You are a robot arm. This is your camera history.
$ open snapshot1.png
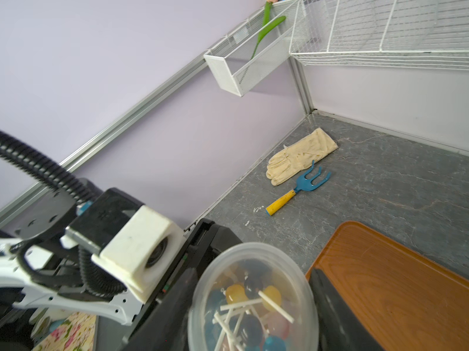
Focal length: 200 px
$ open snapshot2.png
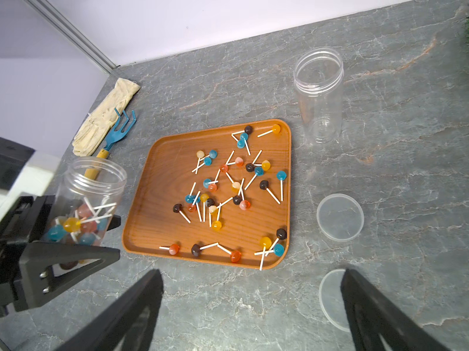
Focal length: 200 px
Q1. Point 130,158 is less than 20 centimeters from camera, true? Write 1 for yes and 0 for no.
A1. 0

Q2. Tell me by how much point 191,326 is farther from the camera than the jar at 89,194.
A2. 7.3 centimeters

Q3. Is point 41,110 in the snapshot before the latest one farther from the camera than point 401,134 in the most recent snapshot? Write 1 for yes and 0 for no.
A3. 1

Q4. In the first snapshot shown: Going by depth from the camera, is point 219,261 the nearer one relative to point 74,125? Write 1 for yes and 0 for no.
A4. 1

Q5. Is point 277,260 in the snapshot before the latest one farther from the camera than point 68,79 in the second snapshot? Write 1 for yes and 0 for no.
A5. 0

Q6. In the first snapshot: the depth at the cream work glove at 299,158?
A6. 65.2 centimeters

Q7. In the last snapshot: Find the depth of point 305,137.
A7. 31.2 centimeters

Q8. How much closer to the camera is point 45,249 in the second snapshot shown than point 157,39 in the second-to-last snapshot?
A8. 33.7 centimeters

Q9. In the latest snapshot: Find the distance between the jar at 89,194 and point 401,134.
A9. 38.1 centimeters

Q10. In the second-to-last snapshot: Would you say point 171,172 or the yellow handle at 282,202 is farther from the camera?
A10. point 171,172

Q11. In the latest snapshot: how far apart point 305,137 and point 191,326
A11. 30.8 centimeters

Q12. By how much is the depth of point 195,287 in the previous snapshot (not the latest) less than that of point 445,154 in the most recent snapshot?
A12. 14.1 centimeters

